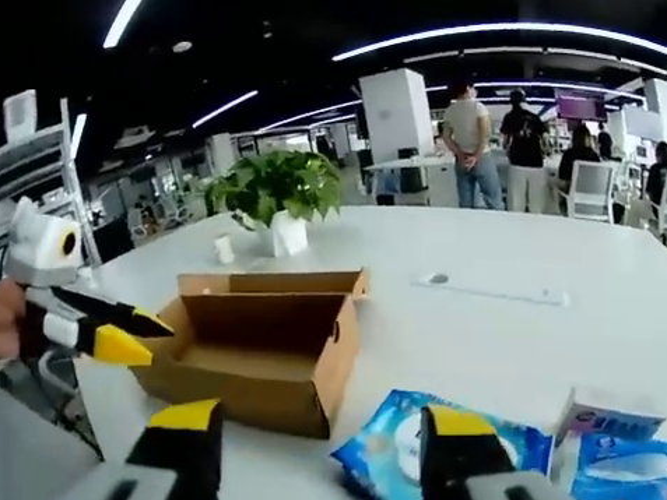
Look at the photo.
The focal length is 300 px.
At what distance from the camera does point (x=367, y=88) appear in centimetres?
526.8 centimetres, roughly.
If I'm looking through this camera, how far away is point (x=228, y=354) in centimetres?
41.6 centimetres from the camera.
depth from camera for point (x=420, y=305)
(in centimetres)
Roughly 47.1 centimetres.
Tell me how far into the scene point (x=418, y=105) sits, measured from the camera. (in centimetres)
Estimated at 511.4 centimetres.
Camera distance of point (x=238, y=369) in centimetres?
Looks like 37.9 centimetres.
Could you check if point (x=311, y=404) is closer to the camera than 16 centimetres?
No
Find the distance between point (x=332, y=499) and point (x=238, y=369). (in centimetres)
It comes to 24.0 centimetres.
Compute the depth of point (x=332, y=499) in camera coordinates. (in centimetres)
18.6 centimetres.
